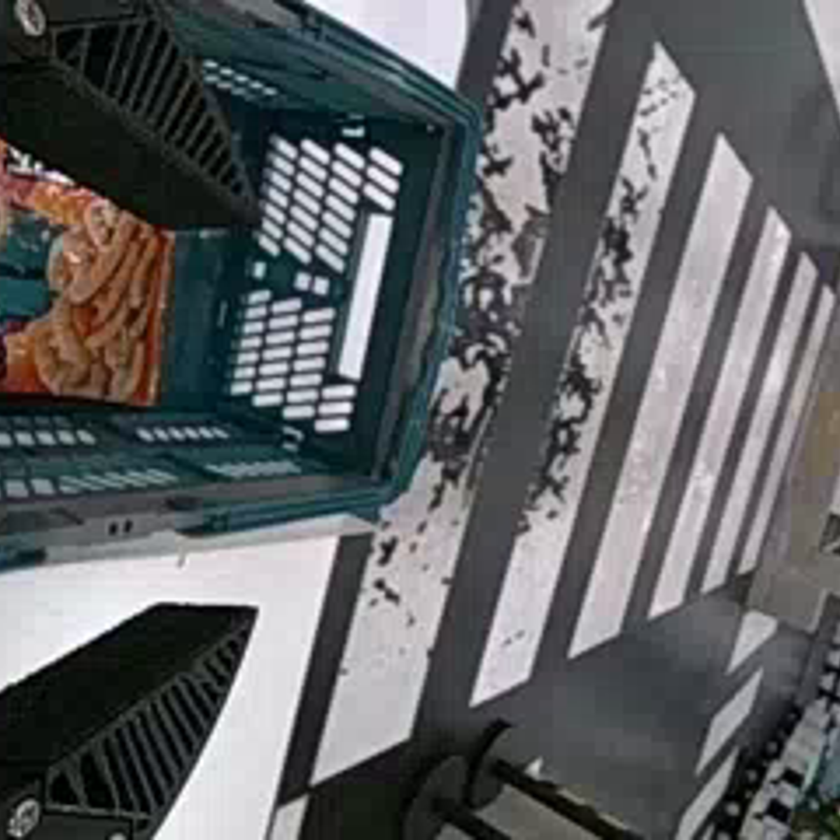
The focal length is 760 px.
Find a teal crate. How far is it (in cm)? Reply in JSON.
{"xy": [274, 442], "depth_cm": 43.4}
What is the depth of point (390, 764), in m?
2.237
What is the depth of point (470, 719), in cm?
259.8
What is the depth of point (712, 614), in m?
5.308
